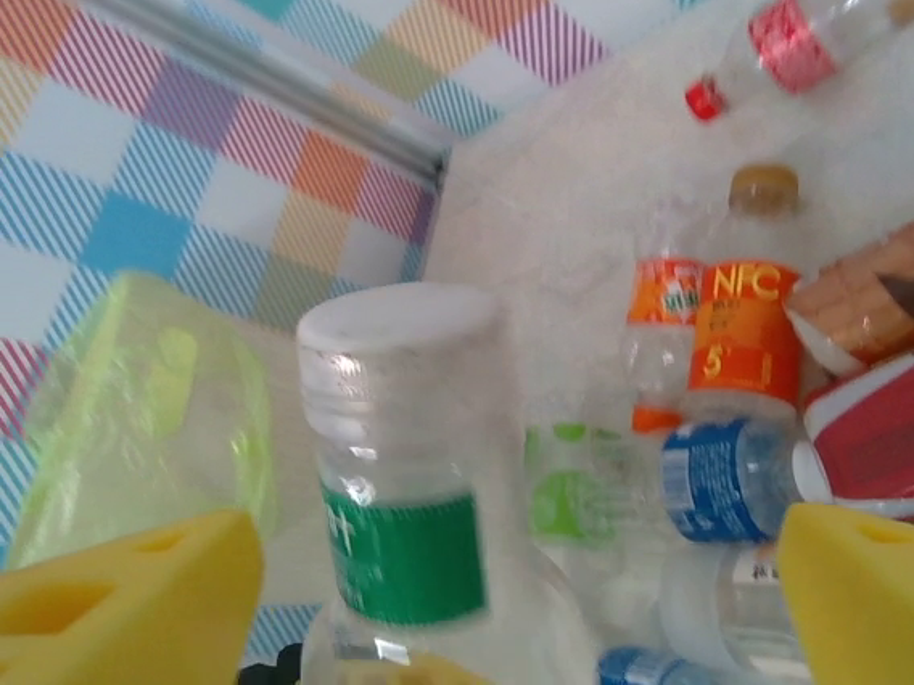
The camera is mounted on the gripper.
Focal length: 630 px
* **the white cap near (810, 476) z distance from camera (millimeters):** 294
* **lateral gap to the white cap near (810, 476) (millimeters; count right as positive):** 140
